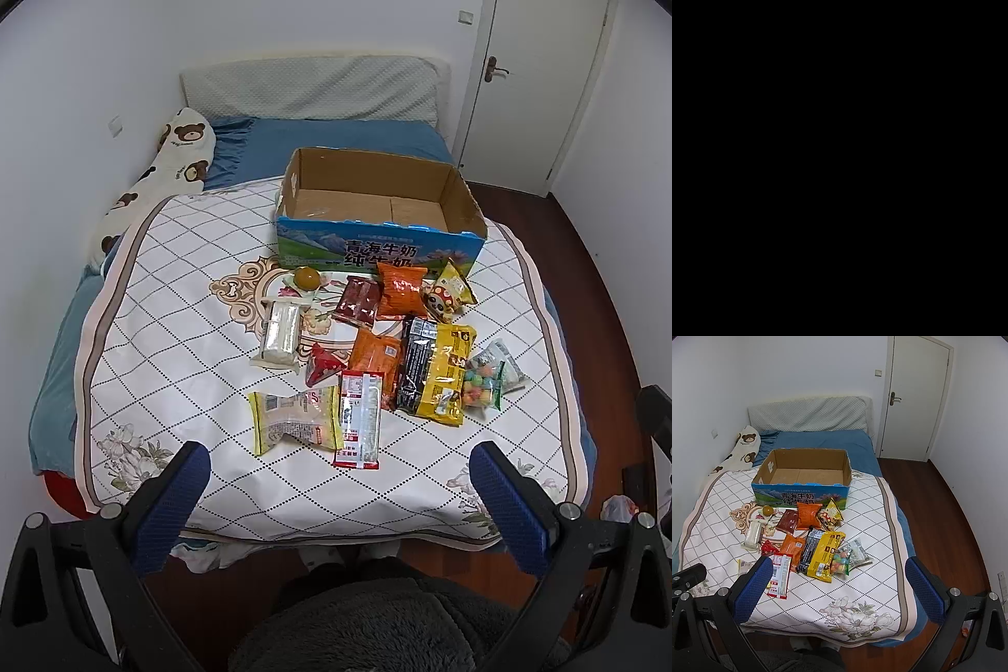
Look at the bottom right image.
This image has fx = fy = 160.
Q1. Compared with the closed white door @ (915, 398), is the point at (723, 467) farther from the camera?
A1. No

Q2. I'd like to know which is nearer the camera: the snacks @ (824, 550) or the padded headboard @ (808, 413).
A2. Pretty sure it's the snacks.

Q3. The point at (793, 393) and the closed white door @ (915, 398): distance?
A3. They're about 1.47 meters apart.

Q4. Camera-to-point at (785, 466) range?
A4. Roughly 0.70 meters.

